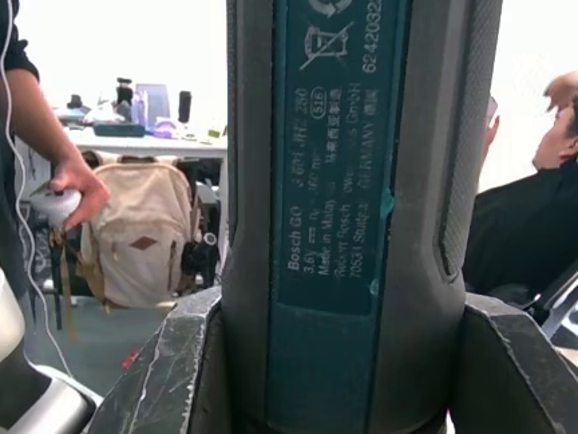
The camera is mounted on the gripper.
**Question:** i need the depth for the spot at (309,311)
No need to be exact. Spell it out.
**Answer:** seven centimetres

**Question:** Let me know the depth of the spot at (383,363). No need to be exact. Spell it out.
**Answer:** seven centimetres

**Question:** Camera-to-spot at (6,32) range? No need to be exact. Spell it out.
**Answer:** seventy-three centimetres

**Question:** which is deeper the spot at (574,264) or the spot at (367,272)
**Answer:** the spot at (574,264)

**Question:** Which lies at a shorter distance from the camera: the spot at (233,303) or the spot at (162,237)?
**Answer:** the spot at (233,303)

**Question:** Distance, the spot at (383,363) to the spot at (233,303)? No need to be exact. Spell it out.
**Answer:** two centimetres

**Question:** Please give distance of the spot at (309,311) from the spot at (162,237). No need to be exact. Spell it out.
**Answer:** one hundred twenty-five centimetres

